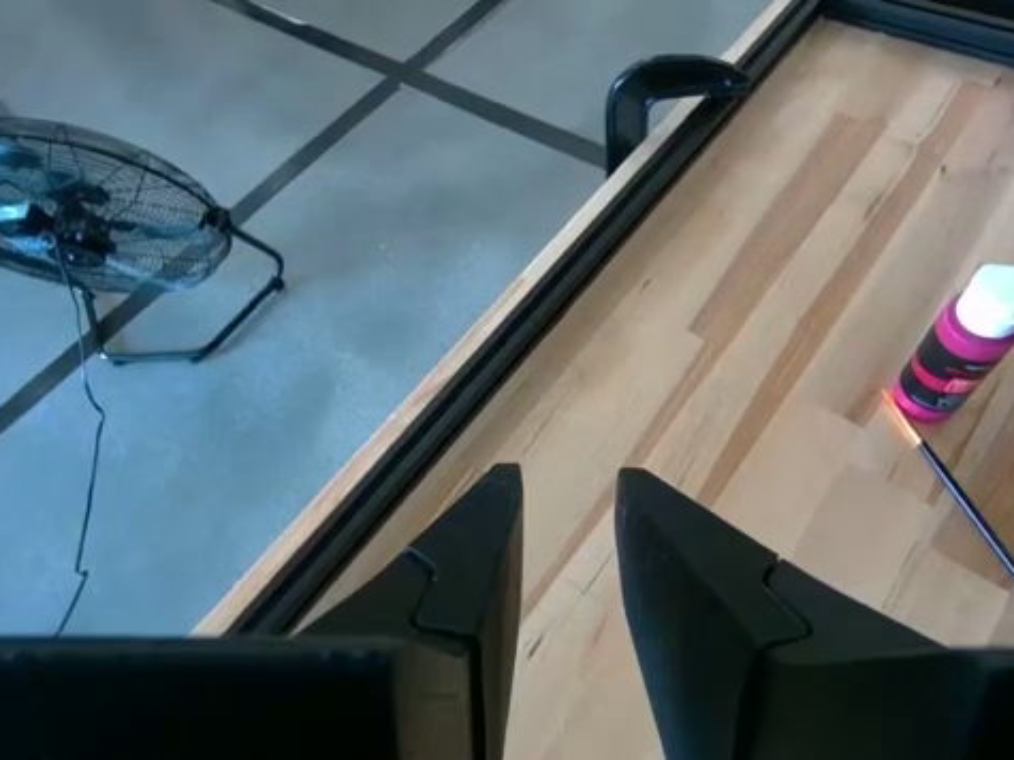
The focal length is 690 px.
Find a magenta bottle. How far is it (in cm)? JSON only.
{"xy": [972, 334], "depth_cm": 30.9}
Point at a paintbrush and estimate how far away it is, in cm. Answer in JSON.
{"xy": [901, 423], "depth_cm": 37.3}
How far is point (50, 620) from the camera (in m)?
1.307
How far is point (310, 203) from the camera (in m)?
1.800
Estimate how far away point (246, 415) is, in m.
1.483
